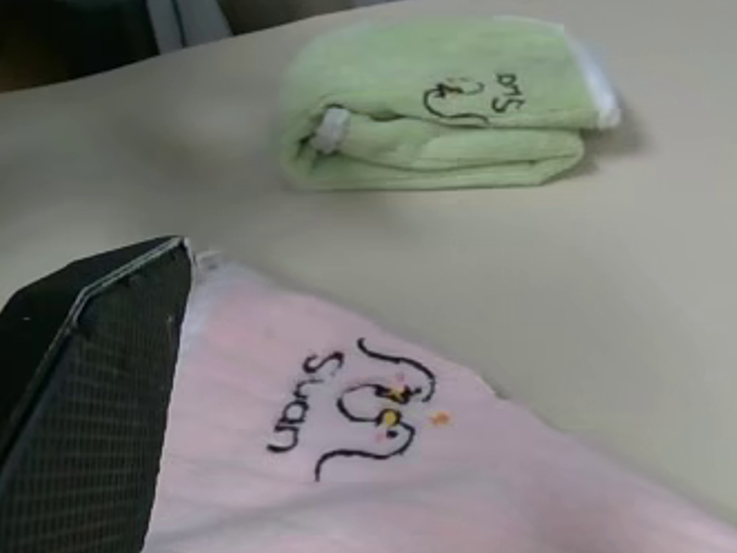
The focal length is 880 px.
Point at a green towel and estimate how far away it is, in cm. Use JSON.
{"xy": [429, 103], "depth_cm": 42.7}
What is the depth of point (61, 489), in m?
0.07
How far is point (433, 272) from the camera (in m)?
0.37
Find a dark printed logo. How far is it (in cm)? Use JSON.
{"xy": [360, 387], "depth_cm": 29.6}
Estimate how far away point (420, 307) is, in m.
0.35
